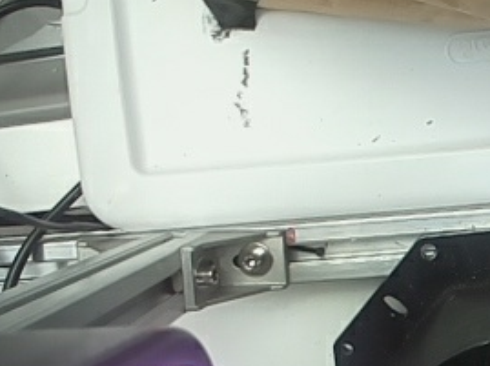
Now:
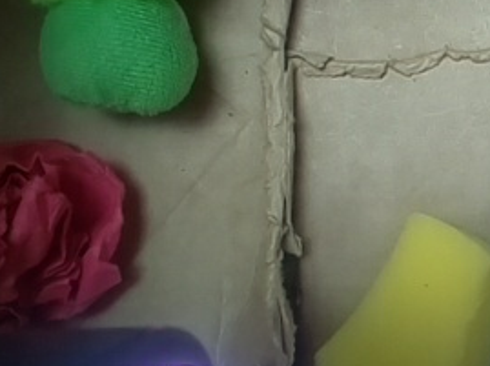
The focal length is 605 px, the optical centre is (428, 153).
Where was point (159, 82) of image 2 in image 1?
out of view
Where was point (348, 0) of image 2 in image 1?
out of view
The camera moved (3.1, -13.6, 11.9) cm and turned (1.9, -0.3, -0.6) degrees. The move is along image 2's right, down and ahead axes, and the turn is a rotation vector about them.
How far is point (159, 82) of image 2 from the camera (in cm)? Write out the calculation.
Same point in image 1: out of view, so can't triangulate
Depth ≈ 14.6 cm
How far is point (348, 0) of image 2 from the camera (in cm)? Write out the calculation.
Same point in image 1: out of view, so can't triangulate
Depth ≈ 17.0 cm
